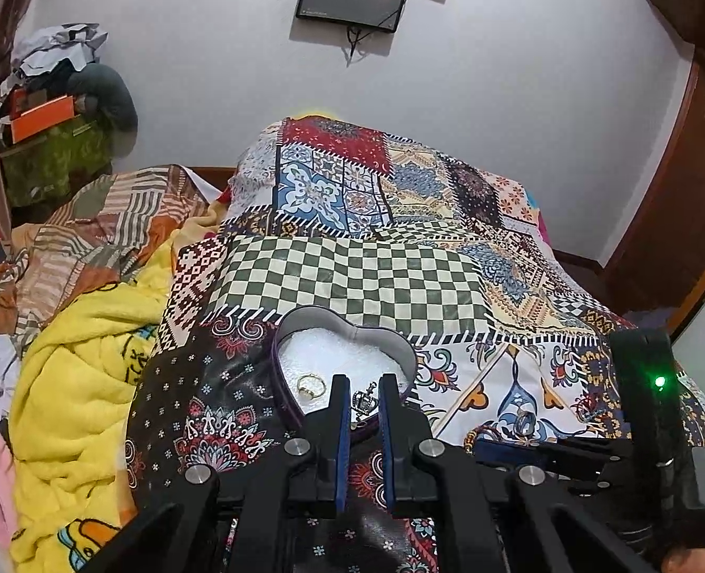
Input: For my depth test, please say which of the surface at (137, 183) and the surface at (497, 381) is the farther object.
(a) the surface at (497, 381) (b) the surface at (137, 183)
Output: (b)
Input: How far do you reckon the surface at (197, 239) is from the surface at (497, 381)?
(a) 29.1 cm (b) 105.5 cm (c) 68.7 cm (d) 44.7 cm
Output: (d)
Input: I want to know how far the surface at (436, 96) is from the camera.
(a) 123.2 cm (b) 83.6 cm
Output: (a)
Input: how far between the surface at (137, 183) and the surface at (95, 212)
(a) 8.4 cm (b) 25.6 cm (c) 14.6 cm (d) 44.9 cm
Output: (c)
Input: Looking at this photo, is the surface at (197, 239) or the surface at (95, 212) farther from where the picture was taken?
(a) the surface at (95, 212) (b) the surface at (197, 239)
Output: (a)
